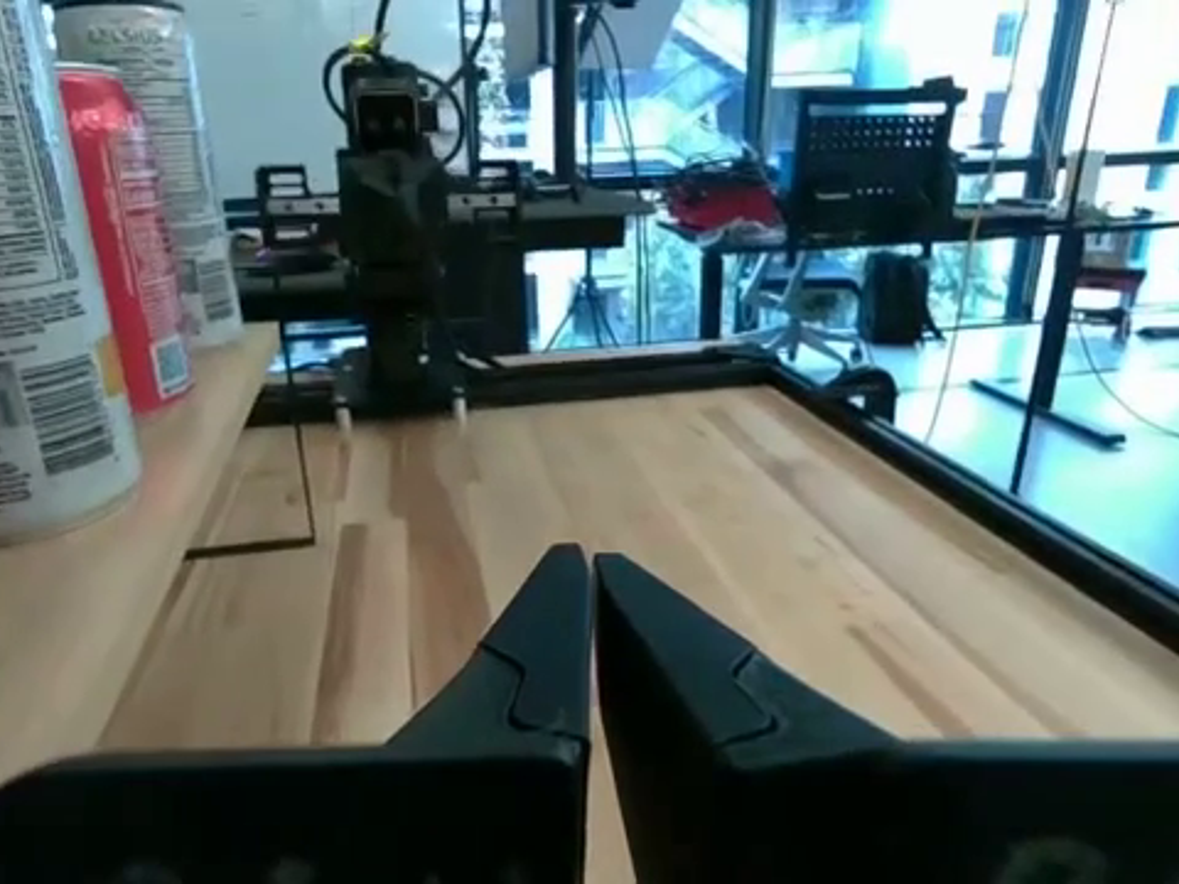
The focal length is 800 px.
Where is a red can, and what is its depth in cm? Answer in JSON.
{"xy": [114, 155], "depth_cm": 26.2}
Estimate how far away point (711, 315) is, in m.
2.88
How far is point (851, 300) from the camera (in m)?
3.98
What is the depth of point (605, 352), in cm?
91.2
